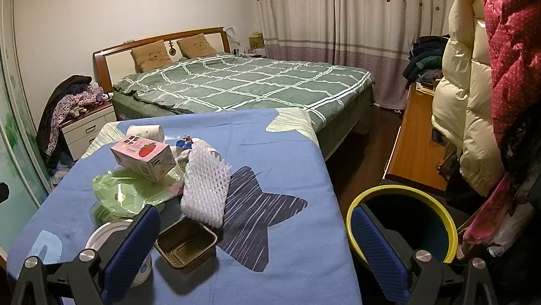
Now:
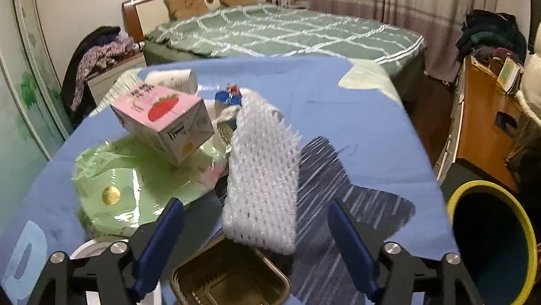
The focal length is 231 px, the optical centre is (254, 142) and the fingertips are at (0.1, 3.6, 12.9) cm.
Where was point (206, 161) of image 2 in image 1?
[172, 181]
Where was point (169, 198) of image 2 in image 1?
[152, 198]
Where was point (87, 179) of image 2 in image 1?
[104, 190]
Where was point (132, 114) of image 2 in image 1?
[128, 154]
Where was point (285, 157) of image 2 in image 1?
[218, 178]
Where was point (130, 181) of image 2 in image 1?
[130, 190]
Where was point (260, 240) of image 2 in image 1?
[202, 218]
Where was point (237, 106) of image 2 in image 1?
[189, 149]
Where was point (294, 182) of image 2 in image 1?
[224, 191]
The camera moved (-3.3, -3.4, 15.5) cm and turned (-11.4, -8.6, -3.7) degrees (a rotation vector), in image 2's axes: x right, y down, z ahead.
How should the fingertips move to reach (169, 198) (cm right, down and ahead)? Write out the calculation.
Match in image 1: (152, 198)
Lens distortion: too large to triangulate
Depth by eye: about 16.7 cm
Right of the camera: about -6.6 cm
Down from the camera: about 4.3 cm
From the fingertips = (right, down, depth) - fingertips = (-6.6, 4.3, 16.7) - (0.1, 3.6, 12.9) = (-6.7, 0.7, 3.8) cm
Between the fingers? no
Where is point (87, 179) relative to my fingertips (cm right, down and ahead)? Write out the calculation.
Match in image 1: (104, 190)
Lens distortion: too large to triangulate
Depth by eye: about 15.4 cm
Right of the camera: about -13.9 cm
Down from the camera: about 3.1 cm
From the fingertips = (right, down, depth) - fingertips = (-13.9, 3.1, 15.4) - (0.1, 3.6, 12.9) = (-14.0, -0.5, 2.5) cm
Between the fingers? no
